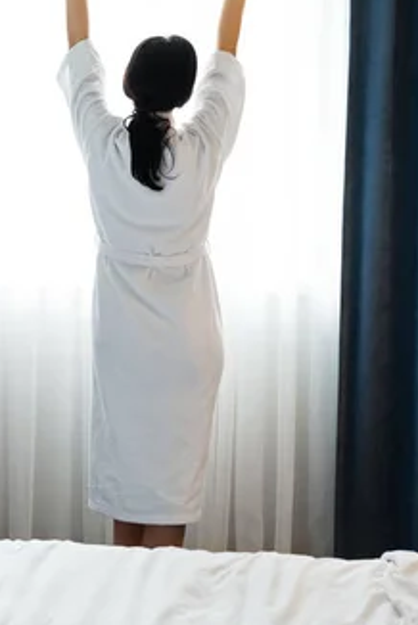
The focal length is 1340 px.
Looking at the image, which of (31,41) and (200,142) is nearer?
(200,142)

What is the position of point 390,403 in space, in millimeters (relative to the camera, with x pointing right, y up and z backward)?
(499, -250, -3709)

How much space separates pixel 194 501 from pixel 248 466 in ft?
1.78

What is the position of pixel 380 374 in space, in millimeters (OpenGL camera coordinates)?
(467, -169, -3660)

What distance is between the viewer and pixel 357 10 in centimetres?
352

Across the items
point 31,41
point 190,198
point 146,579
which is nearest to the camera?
point 146,579

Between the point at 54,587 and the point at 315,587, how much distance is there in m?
0.47

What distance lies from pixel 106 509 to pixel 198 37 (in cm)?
128

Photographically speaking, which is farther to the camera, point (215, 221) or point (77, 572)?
point (215, 221)

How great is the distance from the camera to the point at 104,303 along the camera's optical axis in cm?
316

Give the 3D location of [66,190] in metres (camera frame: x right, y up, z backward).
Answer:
(-0.40, 0.34, -3.69)

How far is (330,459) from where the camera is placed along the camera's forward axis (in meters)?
3.75

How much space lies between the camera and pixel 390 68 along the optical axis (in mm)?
3512

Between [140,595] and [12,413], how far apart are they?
59.2 inches

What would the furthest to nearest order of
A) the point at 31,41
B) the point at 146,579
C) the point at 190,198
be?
the point at 31,41 → the point at 190,198 → the point at 146,579

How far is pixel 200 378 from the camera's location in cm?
317

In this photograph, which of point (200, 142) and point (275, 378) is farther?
point (275, 378)

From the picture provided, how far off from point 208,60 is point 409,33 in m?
0.63

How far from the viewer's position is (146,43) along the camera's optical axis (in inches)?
117

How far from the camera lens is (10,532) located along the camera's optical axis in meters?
3.86

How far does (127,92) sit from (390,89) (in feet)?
2.80

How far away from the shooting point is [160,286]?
3116 millimetres

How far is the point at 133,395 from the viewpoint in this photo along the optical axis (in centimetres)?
315
